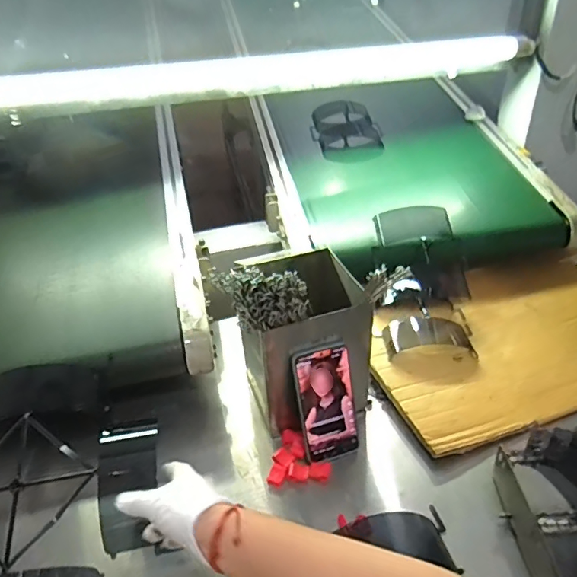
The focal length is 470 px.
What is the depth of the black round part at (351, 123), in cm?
116.0
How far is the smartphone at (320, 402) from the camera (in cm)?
62.8
